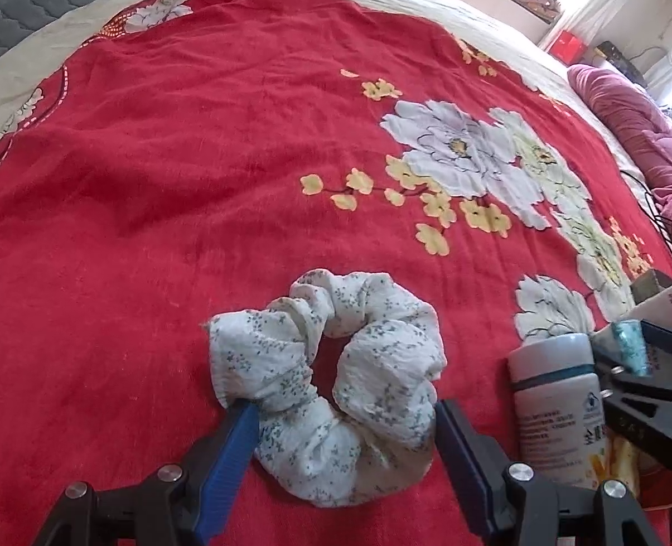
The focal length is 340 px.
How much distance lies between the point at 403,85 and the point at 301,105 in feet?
0.455

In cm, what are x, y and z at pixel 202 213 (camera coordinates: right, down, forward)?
(-6.7, -3.1, 16.4)

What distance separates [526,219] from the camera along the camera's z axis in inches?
9.30

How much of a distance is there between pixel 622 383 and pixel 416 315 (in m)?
0.157

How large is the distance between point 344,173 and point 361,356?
130mm

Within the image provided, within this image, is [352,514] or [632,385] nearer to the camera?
[352,514]

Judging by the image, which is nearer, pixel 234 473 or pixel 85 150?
pixel 234 473

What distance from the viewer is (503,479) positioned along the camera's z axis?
0.066 meters

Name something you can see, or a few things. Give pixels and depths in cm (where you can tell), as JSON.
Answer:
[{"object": "red flowered blanket", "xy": [185, 149], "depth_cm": 17.8}, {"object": "white flower-print fabric scrunchie", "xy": [330, 383]}]

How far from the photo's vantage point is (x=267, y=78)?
0.249m

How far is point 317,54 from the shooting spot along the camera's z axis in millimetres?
300

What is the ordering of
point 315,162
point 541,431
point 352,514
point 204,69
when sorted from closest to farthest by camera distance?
point 352,514
point 541,431
point 315,162
point 204,69

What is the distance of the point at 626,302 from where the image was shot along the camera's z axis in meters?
0.245

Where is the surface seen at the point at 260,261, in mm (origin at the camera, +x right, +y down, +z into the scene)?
(-35, -6, 158)

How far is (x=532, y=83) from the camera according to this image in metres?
0.484

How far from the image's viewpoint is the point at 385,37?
0.374 metres

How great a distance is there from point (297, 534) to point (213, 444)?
0.052m

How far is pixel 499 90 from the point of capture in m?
0.414
